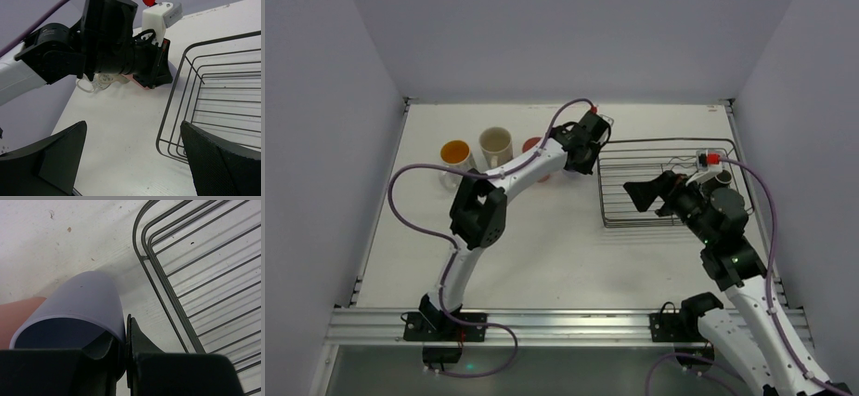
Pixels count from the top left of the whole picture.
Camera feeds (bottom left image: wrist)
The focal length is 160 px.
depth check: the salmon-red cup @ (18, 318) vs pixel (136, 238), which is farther pixel (136, 238)
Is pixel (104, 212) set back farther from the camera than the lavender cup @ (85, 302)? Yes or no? Yes
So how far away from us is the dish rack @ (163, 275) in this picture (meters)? 0.211
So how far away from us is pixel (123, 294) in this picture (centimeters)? 22.0
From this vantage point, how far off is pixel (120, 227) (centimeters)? 19.8
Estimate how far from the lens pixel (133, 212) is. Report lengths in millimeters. 193
